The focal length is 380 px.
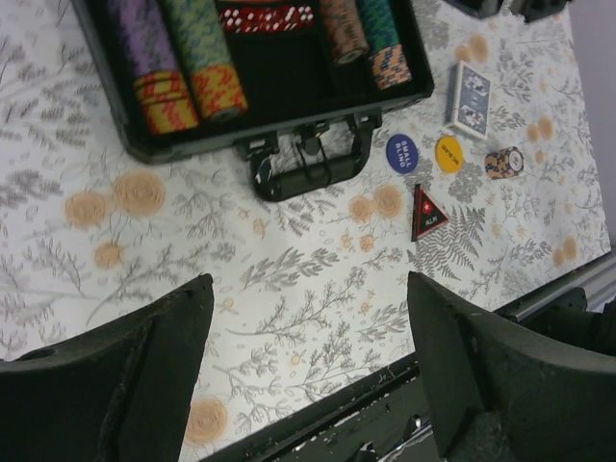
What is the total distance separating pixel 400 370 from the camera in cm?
43.4

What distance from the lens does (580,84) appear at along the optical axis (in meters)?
0.67

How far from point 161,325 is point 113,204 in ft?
0.79

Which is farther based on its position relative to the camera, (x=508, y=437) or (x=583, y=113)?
(x=583, y=113)

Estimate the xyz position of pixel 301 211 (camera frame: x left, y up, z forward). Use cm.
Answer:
(1.2, 2.1, 38.2)

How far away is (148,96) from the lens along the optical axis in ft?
0.91

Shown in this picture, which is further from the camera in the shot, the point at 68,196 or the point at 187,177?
the point at 187,177

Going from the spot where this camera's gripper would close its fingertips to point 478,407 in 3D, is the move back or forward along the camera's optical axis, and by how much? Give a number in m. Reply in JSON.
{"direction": "back", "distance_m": 0.065}

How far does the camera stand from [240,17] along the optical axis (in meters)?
0.34

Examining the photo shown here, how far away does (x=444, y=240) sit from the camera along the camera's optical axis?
0.48 metres

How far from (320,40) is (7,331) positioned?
361mm

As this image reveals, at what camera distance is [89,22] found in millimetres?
256

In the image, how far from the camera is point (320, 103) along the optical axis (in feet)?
1.15

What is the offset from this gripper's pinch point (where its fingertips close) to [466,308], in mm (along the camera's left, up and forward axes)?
(-43, -1, -47)

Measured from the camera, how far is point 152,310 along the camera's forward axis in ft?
0.33

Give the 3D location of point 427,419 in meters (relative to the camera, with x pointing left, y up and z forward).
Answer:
(-0.136, -0.223, 0.445)

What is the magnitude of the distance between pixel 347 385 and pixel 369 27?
0.38 metres

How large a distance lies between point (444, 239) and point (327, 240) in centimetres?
17.2

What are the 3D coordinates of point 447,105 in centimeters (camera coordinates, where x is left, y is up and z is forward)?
(-17.5, 16.7, 49.4)

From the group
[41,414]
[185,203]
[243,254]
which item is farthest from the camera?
[243,254]

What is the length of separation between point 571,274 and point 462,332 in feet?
2.14

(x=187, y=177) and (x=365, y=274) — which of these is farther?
(x=365, y=274)

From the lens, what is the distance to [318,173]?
1.198 feet

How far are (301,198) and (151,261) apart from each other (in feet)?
0.50

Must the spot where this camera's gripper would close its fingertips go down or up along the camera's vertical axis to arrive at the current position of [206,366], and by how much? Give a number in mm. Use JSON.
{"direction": "down", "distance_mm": 97}

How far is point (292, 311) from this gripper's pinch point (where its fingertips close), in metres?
0.23

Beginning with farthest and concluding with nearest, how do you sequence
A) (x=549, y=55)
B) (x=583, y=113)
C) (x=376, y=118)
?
(x=583, y=113) > (x=549, y=55) > (x=376, y=118)
